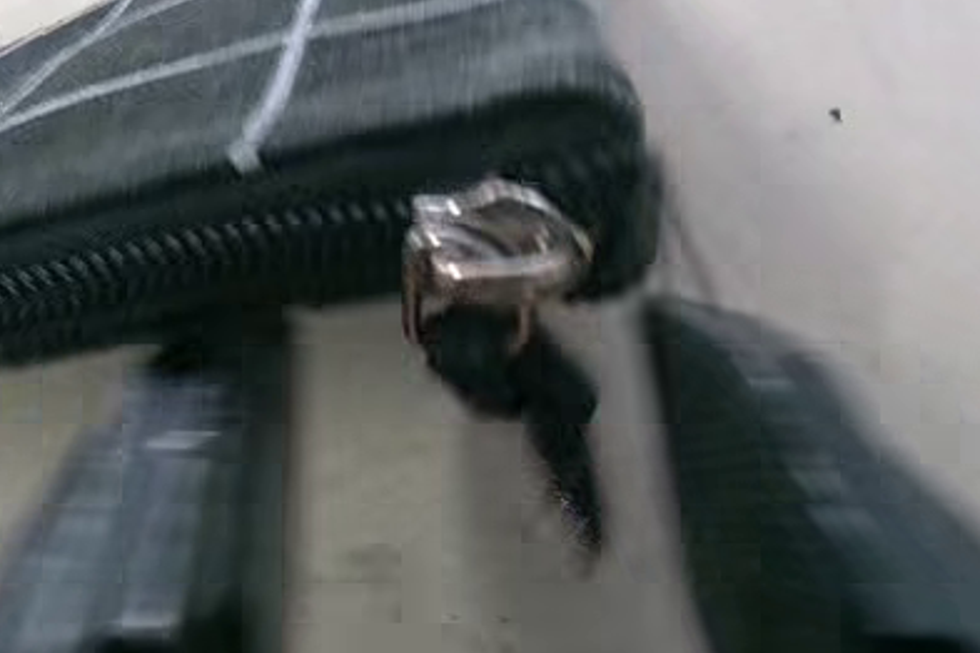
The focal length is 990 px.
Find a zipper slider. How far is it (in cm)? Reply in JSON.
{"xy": [492, 243], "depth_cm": 7.6}
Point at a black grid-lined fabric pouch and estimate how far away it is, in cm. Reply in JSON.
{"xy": [215, 143], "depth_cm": 8.6}
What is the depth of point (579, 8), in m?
0.09
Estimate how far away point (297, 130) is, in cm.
8.3
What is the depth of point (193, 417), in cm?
6.9
